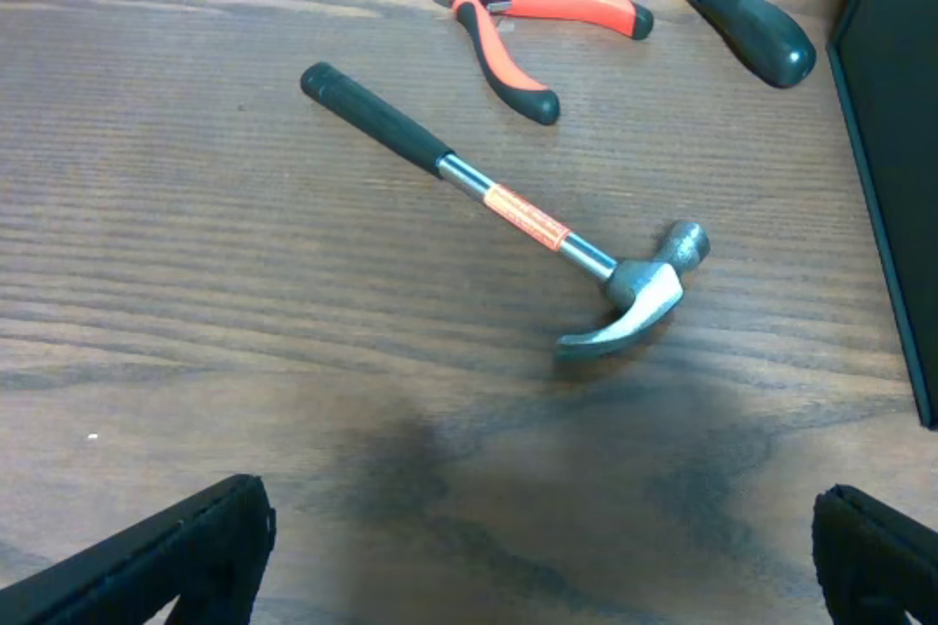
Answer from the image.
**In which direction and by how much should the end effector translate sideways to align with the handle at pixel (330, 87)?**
4 inches to the left

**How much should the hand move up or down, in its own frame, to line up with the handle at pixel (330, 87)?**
2 inches up

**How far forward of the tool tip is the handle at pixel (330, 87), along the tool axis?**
7 inches

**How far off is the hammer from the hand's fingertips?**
4 inches

